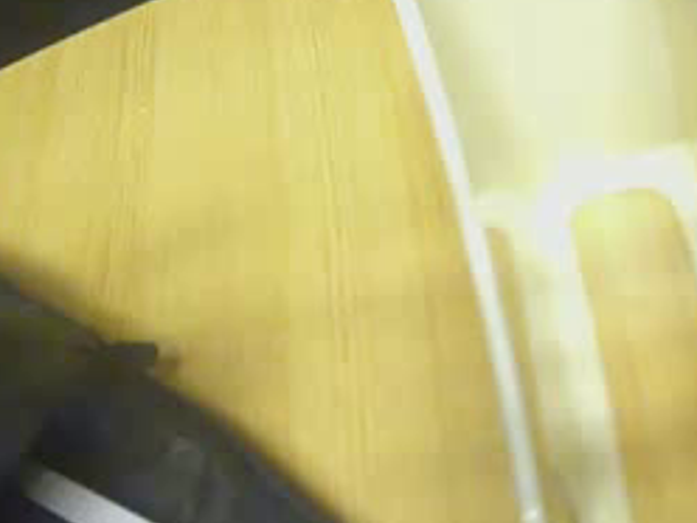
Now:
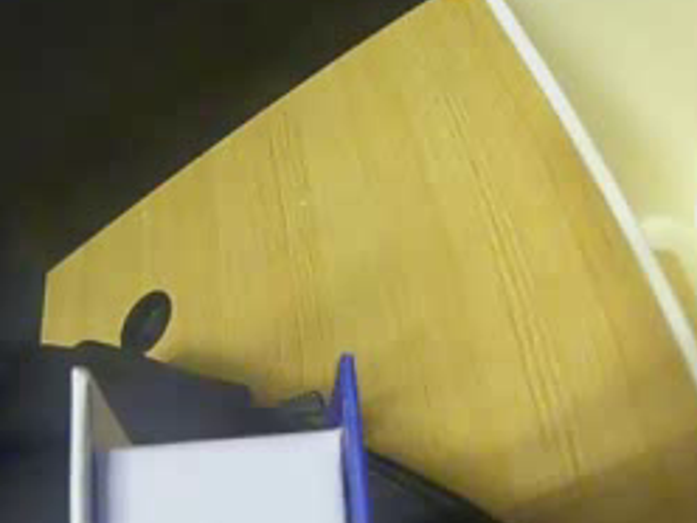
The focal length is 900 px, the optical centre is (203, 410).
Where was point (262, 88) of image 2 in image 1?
out of view
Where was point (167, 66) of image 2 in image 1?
out of view
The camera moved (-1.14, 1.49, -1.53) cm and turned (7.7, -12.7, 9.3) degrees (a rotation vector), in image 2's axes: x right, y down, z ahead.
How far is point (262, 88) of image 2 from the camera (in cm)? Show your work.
Match in image 1: out of view, so can't triangulate
Depth ≈ 63.3 cm
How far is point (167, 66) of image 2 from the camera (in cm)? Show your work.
Match in image 1: out of view, so can't triangulate
Depth ≈ 59.3 cm
